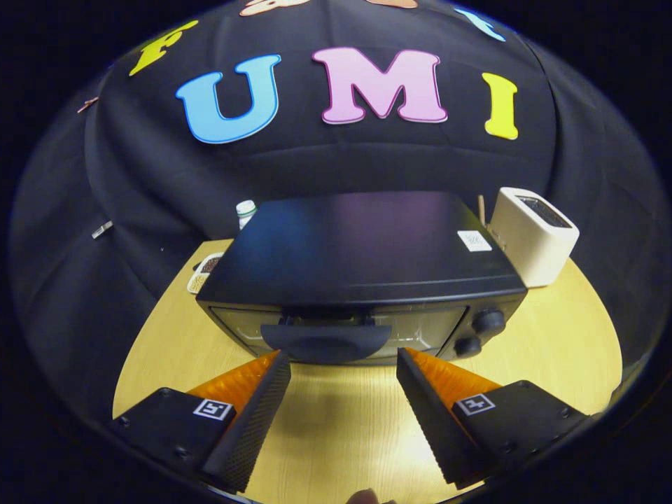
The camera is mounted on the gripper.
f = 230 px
**Guess how far the toaster oven located at (360, 274) is from the lens.**
Roughly 19.8 cm

**Guess how far the white toaster located at (533, 236) is from the lens.**
Roughly 31.3 cm

**Guess how far the spot at (470, 162) is from the lens.**
Roughly 64.0 cm

**Guess how far the spot at (190, 280) is from the lens.**
Roughly 49.3 cm

**Guess how far the spot at (213, 189) is from the lens.**
Roughly 69.5 cm

